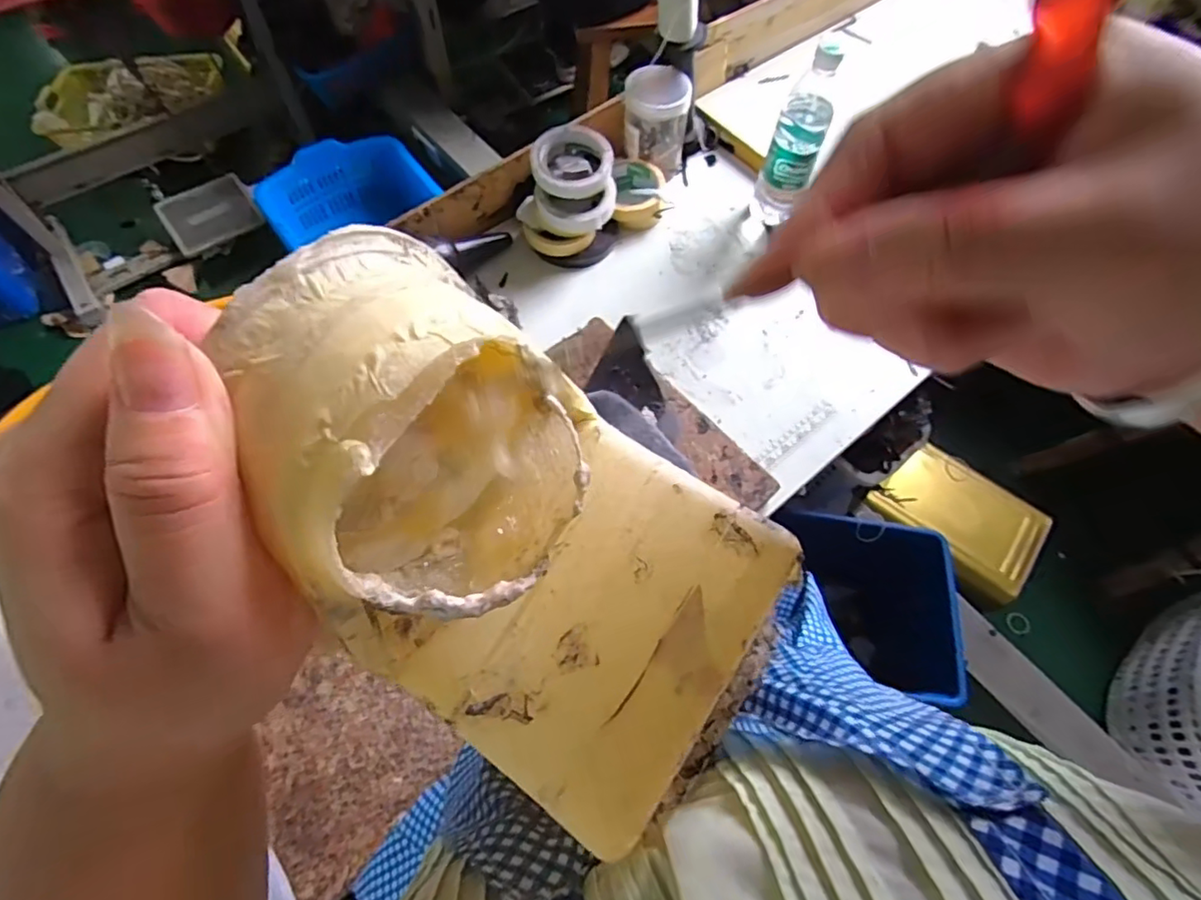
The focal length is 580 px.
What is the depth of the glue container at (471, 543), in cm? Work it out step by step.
Endpoints: (220, 316), (726, 723)
Actual span ≈ 15.7 cm
Apparent span = √((726 − 220)² + (723 − 316)²) = 649 px
Distance from the camera = focal length × actual span / apparent span = 580 × 15.7 / 649 = 14.0 cm
